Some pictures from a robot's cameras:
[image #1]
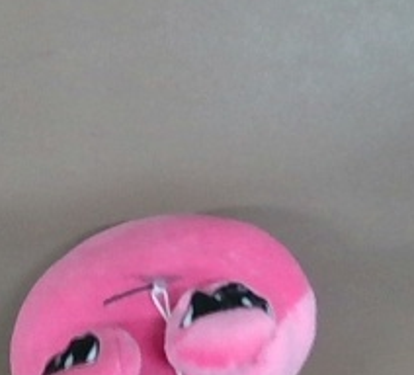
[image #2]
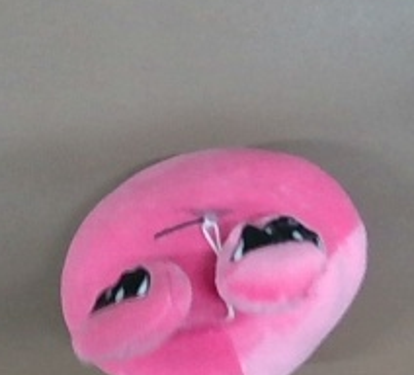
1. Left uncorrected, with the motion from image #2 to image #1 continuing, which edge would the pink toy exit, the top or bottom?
Bottom
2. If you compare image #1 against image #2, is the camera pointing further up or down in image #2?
Down
